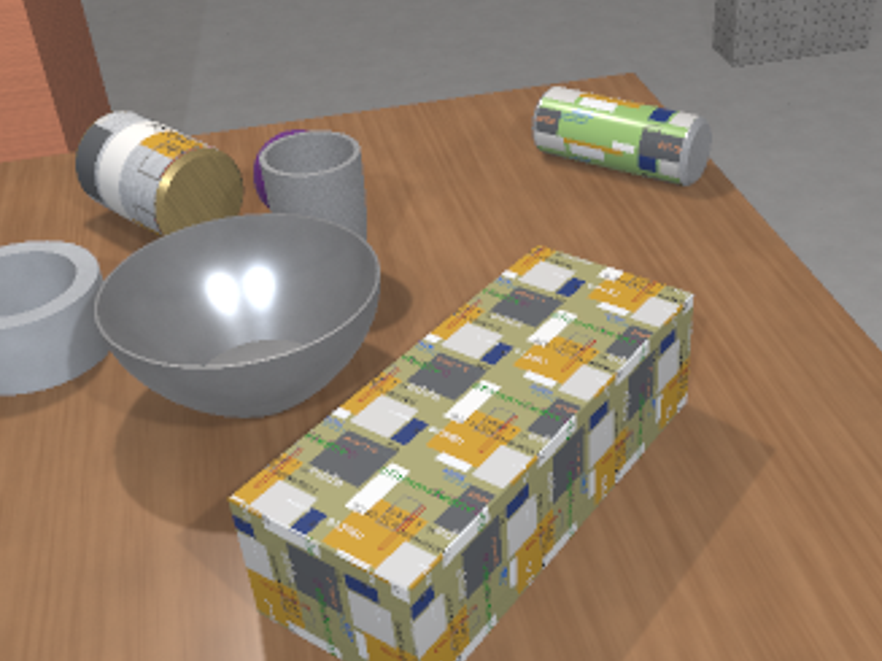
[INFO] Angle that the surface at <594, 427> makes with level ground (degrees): 90°
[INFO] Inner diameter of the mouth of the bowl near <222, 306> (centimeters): 15.7cm
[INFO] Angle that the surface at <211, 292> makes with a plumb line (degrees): 36°
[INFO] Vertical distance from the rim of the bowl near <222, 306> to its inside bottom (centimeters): 6.7cm
